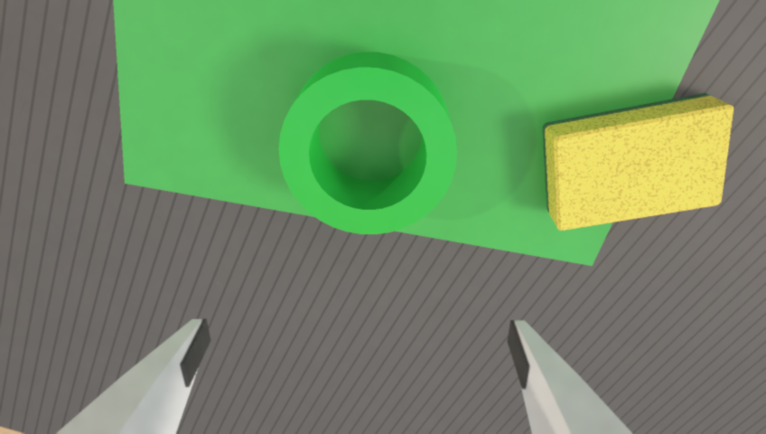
- Compared with the jaws, is the sponge on the left or the right?
- Right.
- Is the roll of tape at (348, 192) positioned to the left or right of the gripper in this frame?
- Left.
- In the image from the wrist camera, what shift lines the gripper up on the point at (99, 110)?
- Left: 197 mm and up: 18 mm.
- The point at (654, 221) closer than 200 mm to the fingertips? Yes or no?
- No.
